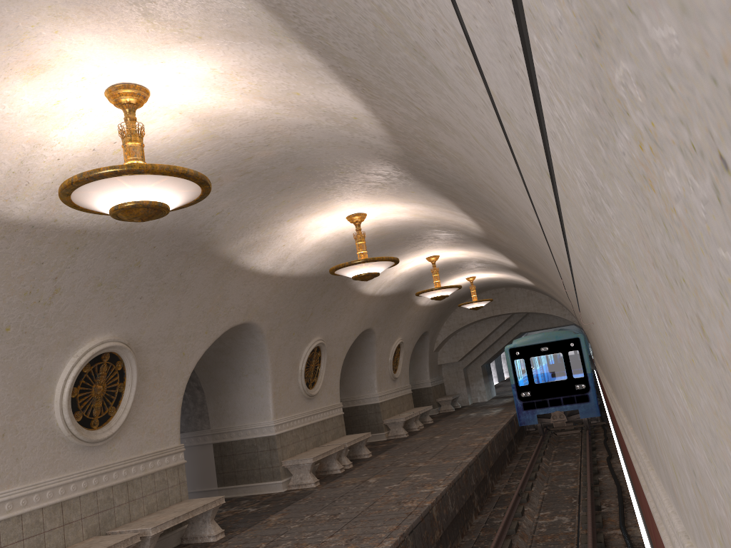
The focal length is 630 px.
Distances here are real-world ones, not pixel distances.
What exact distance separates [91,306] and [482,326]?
18313mm

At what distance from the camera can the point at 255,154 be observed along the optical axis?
6.12m

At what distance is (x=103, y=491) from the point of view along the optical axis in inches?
282

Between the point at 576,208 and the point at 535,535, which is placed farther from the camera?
the point at 535,535

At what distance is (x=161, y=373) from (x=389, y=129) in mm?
5173

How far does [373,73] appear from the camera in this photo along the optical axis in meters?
3.20

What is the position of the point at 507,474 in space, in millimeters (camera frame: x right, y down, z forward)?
(3288, 4663, 14689)

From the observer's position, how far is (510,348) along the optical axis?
57.9 ft

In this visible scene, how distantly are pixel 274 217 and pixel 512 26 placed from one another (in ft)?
24.7

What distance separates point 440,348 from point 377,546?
56.9 ft

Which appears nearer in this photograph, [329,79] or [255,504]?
[329,79]

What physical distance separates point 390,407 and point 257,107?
13656 millimetres

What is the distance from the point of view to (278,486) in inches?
435

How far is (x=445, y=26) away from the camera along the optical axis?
1.33m

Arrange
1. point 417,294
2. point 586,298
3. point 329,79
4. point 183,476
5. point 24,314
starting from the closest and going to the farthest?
point 586,298 < point 329,79 < point 24,314 < point 183,476 < point 417,294

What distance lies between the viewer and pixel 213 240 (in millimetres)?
7735

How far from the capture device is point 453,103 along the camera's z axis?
2.37 metres

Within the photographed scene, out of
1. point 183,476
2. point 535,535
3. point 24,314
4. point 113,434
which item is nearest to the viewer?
point 24,314

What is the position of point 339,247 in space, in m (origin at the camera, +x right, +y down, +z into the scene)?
(-0.43, -0.44, 10.43)

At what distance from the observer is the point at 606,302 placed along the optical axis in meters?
1.61

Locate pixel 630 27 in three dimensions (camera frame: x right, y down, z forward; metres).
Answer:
(0.13, -0.12, 0.31)

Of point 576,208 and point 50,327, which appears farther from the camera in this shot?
point 50,327

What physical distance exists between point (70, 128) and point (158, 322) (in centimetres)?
358
